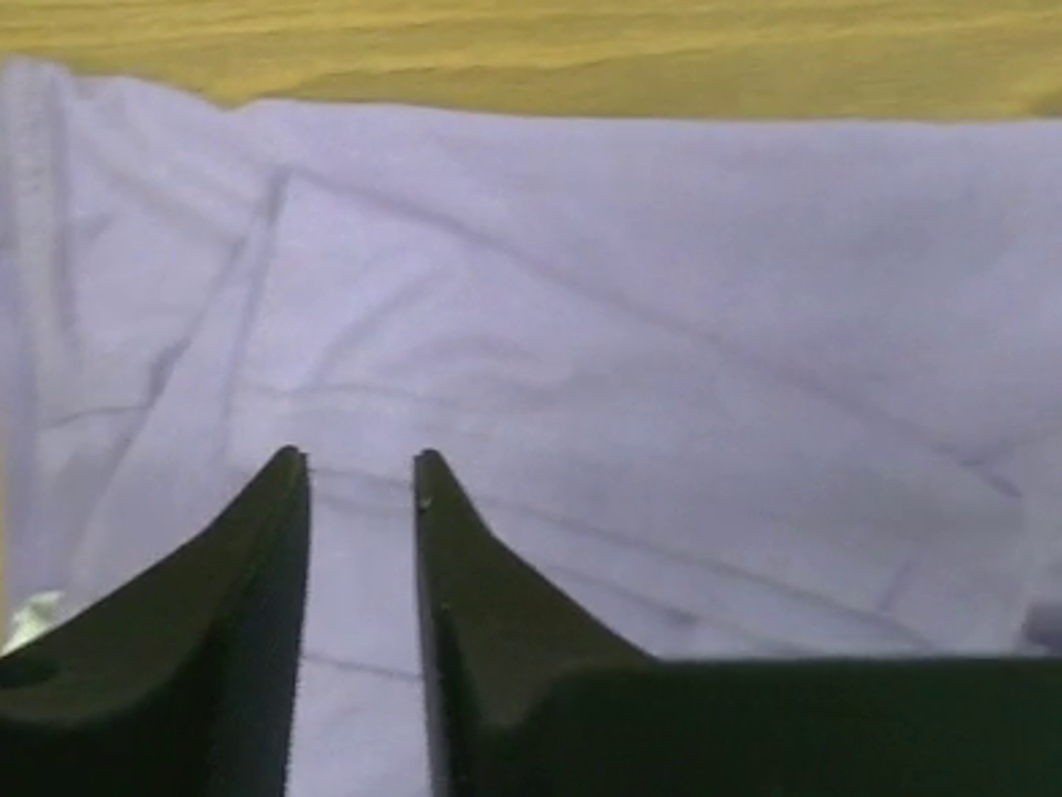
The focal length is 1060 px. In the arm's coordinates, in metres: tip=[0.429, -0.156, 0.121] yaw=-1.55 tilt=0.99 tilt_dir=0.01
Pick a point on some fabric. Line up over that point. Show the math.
Fabric: pixel (792, 386)
Spot straight below the gripper: (374, 457)
Error right in the picture ≈ 0.099 m
Error up in the picture ≈ 0.016 m
Picture right, in the arm's axes = (cos(yaw), sin(yaw)) = (cos(-1.55), sin(-1.55)) = (0.021, -1.000)
Picture up, in the arm's axes = (-sin(yaw), cos(yaw)) = (1.000, 0.021)
Move = error right × picture right + error up × picture up = 0.099 × (0.021, -1.000) + 0.016 × (1.000, 0.021) = (0.018, -0.099) m
Goal = tip + move = (0.429, -0.156) + (0.018, -0.099) = (0.447, -0.255) m
Distance to move = √(0.018² + (-0.099)²) = 0.101 m
Lined up to begin with (within 0.02 m)? 0.101 ≥ 0.02, so no
